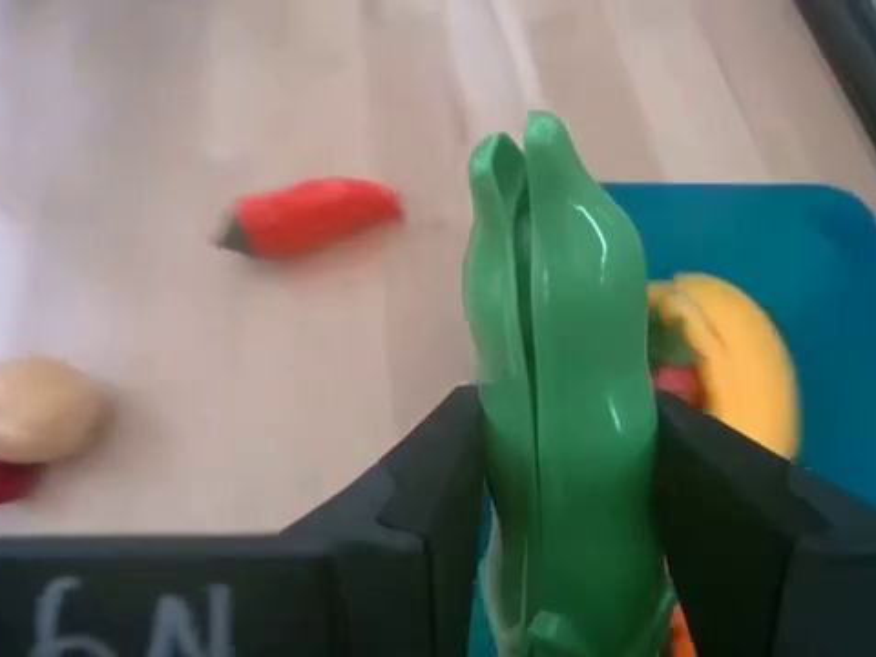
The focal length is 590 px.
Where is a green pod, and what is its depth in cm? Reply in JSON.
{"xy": [557, 300], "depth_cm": 8.5}
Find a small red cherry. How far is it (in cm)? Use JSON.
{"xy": [0, 482], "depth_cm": 24.3}
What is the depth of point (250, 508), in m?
0.245
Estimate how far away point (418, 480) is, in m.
0.070
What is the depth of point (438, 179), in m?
0.304
